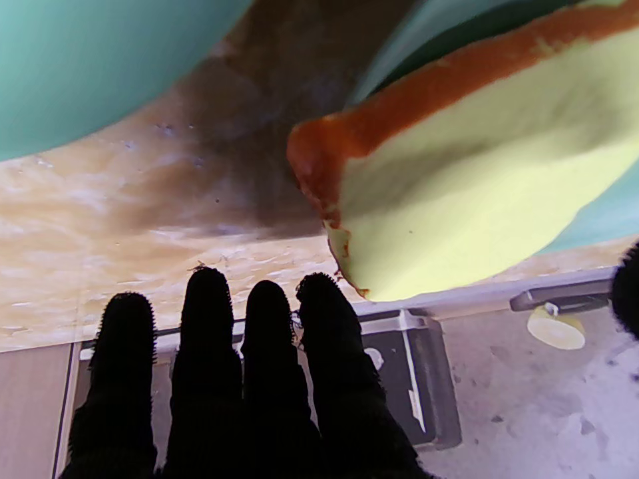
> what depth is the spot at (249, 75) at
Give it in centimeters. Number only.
9.2
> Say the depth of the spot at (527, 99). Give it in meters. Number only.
0.080
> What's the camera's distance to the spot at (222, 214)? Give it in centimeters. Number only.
15.5
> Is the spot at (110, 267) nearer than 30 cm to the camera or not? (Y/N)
Y
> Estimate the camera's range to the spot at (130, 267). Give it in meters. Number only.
0.194
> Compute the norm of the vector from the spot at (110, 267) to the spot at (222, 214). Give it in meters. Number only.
0.083
